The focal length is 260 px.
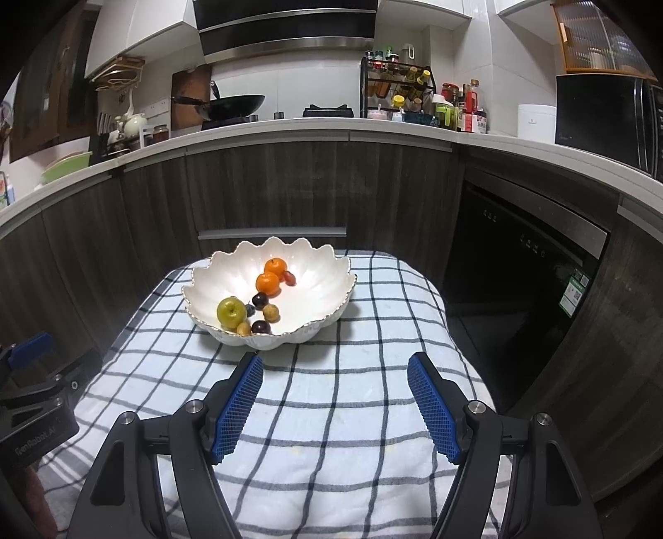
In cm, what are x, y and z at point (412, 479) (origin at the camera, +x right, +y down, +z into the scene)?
(7.3, 18.2, 18.3)

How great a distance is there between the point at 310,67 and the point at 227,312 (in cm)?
129.8

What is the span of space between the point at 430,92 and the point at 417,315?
3.646 feet

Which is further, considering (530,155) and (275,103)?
(275,103)

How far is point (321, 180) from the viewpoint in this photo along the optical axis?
2.601 ft

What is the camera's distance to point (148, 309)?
398mm

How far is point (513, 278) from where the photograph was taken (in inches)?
20.46

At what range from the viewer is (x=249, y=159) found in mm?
742

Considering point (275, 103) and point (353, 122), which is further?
point (275, 103)

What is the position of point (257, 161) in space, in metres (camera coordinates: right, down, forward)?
(-0.256, -0.408, 0.748)

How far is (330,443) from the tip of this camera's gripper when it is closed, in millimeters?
160

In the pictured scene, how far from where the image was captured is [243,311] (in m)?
0.358

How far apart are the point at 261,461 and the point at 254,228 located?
31.74 inches

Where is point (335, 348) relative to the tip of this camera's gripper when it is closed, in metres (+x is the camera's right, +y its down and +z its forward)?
(0.000, 0.052, 0.223)

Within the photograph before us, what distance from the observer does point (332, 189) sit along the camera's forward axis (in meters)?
0.810

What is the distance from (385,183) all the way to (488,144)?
1.215 feet

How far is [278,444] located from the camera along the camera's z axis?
225 millimetres

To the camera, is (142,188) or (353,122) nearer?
(353,122)

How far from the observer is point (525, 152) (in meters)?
0.375

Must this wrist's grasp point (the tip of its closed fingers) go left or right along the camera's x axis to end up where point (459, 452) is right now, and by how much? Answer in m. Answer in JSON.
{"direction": "right", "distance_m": 0.036}

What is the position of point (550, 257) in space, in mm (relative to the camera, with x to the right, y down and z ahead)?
(430, -55, 374)

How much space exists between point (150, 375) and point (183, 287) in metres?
0.145

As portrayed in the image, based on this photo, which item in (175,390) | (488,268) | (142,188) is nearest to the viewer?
(175,390)

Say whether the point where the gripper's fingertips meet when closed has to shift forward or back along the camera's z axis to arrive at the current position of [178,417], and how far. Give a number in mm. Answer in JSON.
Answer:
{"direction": "back", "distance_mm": 65}

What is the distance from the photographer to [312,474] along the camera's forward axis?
19.6cm

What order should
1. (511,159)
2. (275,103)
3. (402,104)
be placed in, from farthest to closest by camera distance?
(275,103) → (402,104) → (511,159)

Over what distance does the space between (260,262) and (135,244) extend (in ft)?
2.826
